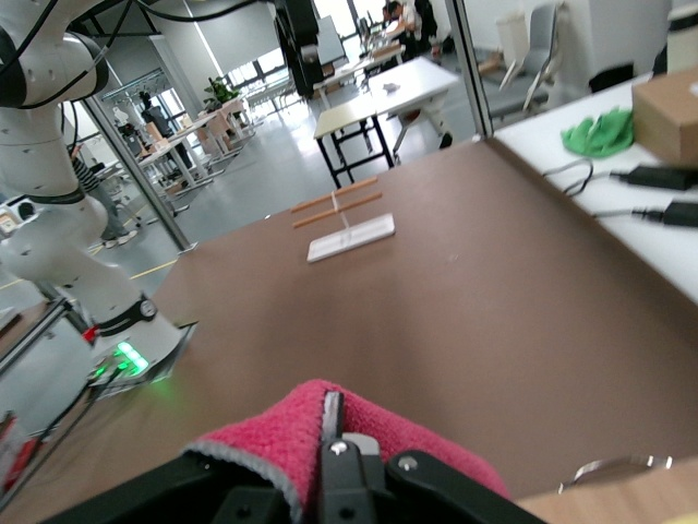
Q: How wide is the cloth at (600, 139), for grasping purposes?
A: I'd put it at 8.8 cm.
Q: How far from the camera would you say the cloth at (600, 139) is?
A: I'd say 101.6 cm.
